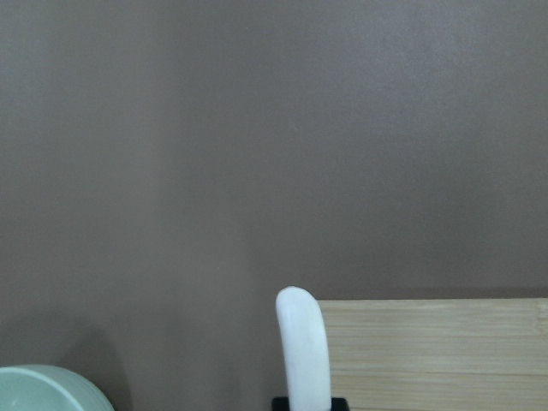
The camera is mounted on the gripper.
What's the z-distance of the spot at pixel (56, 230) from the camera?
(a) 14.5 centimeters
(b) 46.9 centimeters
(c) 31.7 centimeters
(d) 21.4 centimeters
(c) 31.7 centimeters
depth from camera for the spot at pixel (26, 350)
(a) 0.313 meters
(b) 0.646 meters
(a) 0.313 meters
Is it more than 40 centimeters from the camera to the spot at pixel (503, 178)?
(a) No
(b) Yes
(a) No
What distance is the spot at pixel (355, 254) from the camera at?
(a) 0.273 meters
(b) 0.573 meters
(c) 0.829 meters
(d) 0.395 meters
(a) 0.273 meters
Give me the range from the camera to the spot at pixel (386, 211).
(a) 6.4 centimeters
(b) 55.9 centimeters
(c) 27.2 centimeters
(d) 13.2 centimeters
(c) 27.2 centimeters
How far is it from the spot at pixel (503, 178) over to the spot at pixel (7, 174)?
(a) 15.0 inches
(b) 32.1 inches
(a) 15.0 inches
